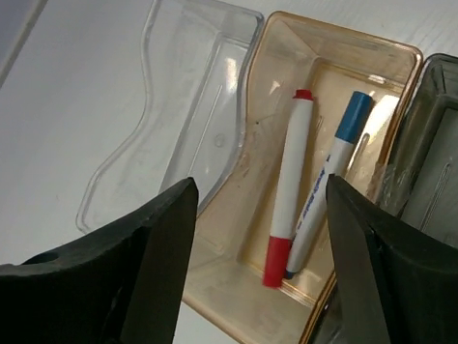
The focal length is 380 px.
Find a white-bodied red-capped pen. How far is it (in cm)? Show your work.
Position in the image: (284, 213)
Edge pixels: (273, 287), (303, 89)
Size in pixels = √((303 − 273)² + (287 − 89)²) = 200 px
Actual size ≈ 12.5 cm
Depth = focal length × actual size / size in pixels = 380 × 12.5 / 200 = 23.8 cm
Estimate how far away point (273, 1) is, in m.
0.27
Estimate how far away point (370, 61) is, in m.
0.20
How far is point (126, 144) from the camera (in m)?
0.32
